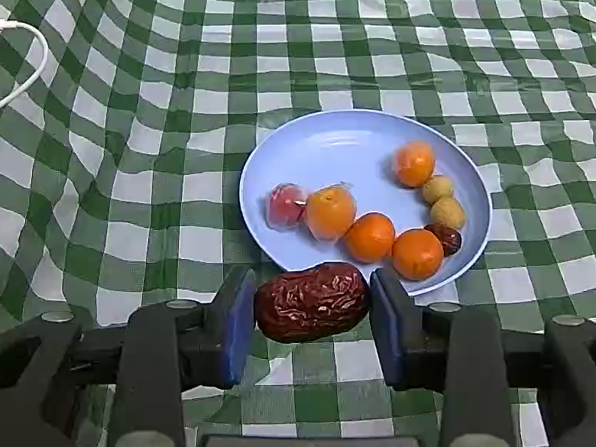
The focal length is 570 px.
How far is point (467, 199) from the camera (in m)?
0.462
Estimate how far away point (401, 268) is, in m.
0.402
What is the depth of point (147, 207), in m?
0.439
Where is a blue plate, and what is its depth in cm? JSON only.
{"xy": [313, 151], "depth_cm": 49.7}
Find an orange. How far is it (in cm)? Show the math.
Pixel: (415, 251)
Opposite edges: (405, 231), (429, 278)
Size in pixels = √((429 − 405)² + (278 − 231)²) = 53 px
Real size ≈ 3.8 cm
Distance = focal length × real size ÷ size in pixels = 570 × 3.8 ÷ 53 = 40.9 cm
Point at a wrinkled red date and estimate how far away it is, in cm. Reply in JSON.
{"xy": [300, 306], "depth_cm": 13.5}
